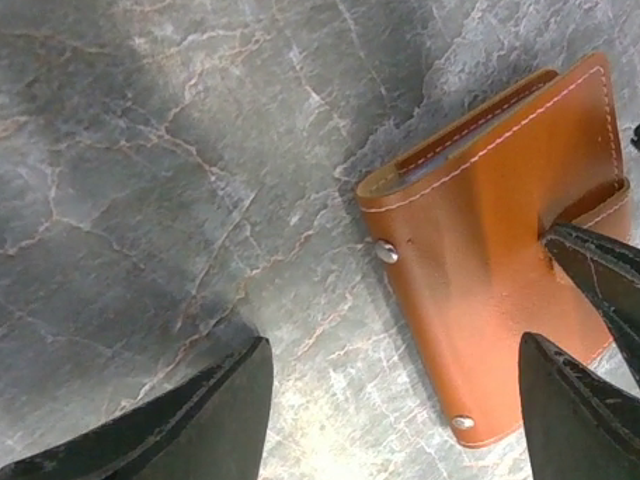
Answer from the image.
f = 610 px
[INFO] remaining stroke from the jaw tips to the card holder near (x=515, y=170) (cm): 4
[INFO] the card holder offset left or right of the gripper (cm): right 3
